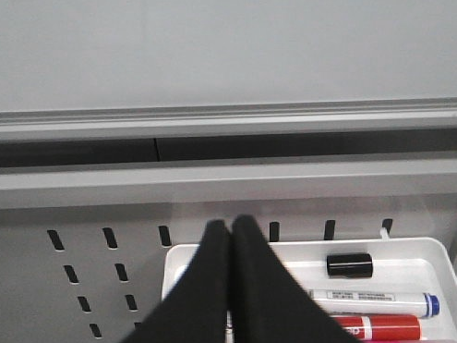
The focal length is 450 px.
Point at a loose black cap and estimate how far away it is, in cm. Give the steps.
Location: (349, 265)
Opposite edges: (326, 265), (373, 265)
Span in pixels = 373 − 326 = 47 px
Physical span ≈ 3.2 cm
Distance from the camera = focal length × physical span ÷ span in pixels = 450 × 3.2 ÷ 47 = 30.6 cm
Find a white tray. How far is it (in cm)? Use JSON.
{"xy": [450, 274], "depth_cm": 30.8}
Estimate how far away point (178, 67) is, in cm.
23.6
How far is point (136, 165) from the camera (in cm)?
28.6
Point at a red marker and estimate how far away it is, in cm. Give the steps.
Location: (378, 326)
Opposite edges: (377, 314), (377, 340)
Span in pixels = 340 − 314 = 26 px
Physical span ≈ 1.6 cm
Distance from the camera = focal length × physical span ÷ span in pixels = 450 × 1.6 ÷ 26 = 27.7 cm
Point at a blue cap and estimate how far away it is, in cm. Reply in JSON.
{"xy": [434, 305], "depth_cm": 29.9}
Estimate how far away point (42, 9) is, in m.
0.216
